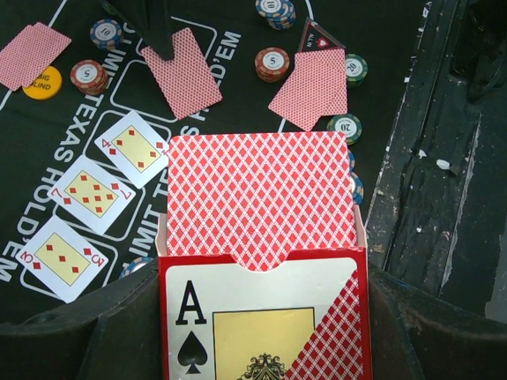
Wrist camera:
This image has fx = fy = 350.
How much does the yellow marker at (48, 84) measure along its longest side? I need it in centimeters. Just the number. 4.6
